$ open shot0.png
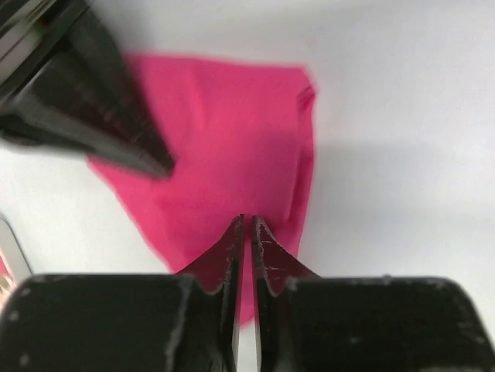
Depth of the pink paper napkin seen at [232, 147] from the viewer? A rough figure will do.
Roughly 151 mm
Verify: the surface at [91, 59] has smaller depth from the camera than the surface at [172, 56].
Yes
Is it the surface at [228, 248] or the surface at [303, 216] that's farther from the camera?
The surface at [303, 216]
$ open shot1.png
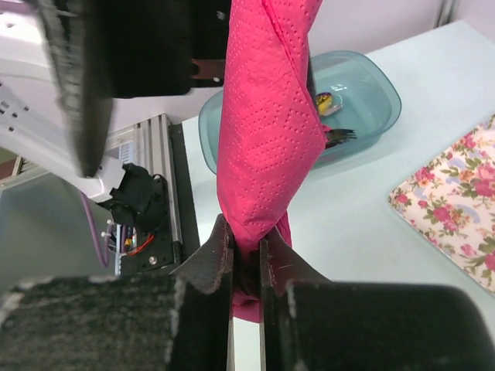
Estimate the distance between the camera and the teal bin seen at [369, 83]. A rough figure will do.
Roughly 585 mm
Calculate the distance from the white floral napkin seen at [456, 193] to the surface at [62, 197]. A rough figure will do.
Roughly 805 mm
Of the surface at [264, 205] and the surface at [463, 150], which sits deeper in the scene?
The surface at [463, 150]
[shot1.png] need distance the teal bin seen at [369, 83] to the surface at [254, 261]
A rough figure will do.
Roughly 590 mm
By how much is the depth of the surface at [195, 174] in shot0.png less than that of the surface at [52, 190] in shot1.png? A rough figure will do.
566 mm
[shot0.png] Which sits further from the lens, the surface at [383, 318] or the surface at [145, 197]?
The surface at [145, 197]
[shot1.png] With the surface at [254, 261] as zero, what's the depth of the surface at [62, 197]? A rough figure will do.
Roughly 616 mm
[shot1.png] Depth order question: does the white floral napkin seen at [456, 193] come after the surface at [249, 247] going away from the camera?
Yes
